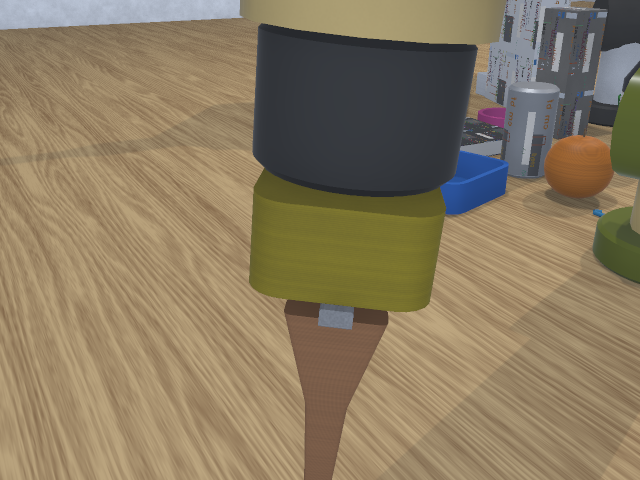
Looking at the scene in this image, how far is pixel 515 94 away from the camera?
2.776 ft

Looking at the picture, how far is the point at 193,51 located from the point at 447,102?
6.515 feet

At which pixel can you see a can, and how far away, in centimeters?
(529, 127), 84.8 centimeters

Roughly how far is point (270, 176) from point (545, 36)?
977 millimetres

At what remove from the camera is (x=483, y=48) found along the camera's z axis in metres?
2.114

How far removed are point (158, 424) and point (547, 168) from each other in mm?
584

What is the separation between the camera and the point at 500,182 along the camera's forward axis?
806 mm

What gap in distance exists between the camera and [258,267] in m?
0.199

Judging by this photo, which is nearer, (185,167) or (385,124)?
(385,124)

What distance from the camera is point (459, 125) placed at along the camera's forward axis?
20.6 cm

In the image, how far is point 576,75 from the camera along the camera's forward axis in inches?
40.69

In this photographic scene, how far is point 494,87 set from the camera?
133.3 cm

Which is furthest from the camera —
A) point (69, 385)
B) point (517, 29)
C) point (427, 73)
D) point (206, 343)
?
point (517, 29)

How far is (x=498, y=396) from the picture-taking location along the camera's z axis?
17.54 inches

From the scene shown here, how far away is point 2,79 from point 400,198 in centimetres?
164.9

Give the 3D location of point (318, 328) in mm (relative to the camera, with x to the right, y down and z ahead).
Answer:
(0, 28, 204)

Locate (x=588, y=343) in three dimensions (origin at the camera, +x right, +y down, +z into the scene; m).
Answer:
(0.213, 0.082, 0.506)

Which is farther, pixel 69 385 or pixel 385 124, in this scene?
pixel 69 385
